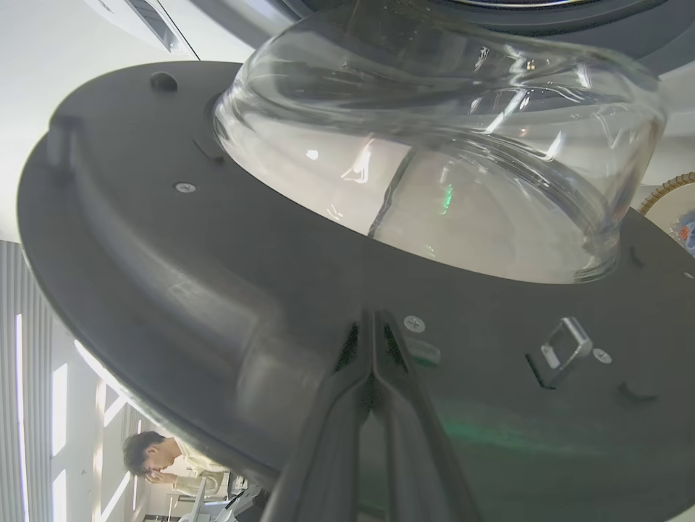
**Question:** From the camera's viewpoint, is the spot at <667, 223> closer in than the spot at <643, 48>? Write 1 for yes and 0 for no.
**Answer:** 0

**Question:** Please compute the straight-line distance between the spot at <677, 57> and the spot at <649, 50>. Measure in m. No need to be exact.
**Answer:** Approx. 0.02 m.

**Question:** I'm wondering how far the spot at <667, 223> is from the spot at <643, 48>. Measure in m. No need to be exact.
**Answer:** Approx. 0.26 m.

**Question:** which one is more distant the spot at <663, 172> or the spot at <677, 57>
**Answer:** The spot at <663, 172>.

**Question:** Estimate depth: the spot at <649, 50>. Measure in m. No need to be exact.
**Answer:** Approx. 0.23 m.

